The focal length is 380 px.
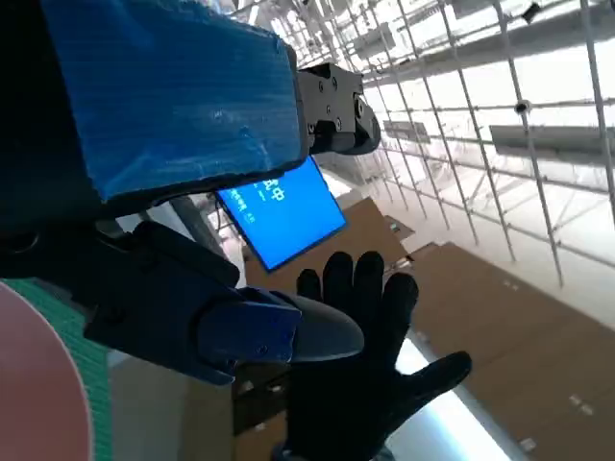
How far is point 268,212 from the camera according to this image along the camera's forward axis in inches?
50.54

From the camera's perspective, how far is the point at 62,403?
0.292 meters

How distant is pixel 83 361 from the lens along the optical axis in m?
0.468

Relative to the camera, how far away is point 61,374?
0.299m

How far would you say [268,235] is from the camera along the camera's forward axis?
1.302 metres

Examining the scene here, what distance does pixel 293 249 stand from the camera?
4.391ft

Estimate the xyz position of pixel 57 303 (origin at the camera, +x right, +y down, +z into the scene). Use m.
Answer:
(-0.319, 0.090, 0.479)

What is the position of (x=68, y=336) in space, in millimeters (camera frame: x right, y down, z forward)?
(-297, 129, 466)

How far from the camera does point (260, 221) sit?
1.283 meters

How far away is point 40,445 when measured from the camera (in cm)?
27.8

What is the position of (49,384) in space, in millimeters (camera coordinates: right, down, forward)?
(-203, 120, 295)

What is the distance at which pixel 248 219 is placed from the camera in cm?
127.0
